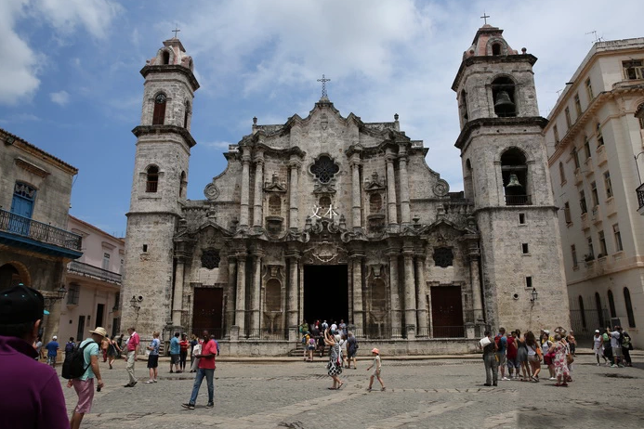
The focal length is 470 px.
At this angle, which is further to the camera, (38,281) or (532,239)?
(532,239)

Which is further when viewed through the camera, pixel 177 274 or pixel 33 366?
pixel 177 274

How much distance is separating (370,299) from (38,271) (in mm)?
16553

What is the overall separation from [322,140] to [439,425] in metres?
23.6

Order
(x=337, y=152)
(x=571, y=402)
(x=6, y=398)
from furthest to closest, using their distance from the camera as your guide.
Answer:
(x=337, y=152) > (x=571, y=402) > (x=6, y=398)

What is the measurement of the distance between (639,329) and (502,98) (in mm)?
14367

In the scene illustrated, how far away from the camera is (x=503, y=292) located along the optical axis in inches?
974

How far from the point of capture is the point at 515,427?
25.9ft

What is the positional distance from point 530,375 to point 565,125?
25.1m

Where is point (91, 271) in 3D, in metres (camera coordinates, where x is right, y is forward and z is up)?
(-16.00, 32.64, -3.97)

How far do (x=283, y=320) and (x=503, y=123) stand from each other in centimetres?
1697

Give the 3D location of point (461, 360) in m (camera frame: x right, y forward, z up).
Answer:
(6.44, 21.70, -6.76)

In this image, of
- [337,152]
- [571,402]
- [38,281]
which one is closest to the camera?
[571,402]

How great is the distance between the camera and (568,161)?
33481 mm

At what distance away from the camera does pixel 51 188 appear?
21635 millimetres

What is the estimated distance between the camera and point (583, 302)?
31.6m

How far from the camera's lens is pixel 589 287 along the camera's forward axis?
1197 inches

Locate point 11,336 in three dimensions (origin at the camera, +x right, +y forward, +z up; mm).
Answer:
(-1591, 2410, -626)

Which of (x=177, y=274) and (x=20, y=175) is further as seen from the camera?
(x=177, y=274)

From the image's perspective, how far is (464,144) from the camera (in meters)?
29.5

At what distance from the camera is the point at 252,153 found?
2920cm

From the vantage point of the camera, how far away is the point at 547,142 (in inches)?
1484

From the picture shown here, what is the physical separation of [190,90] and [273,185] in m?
8.56
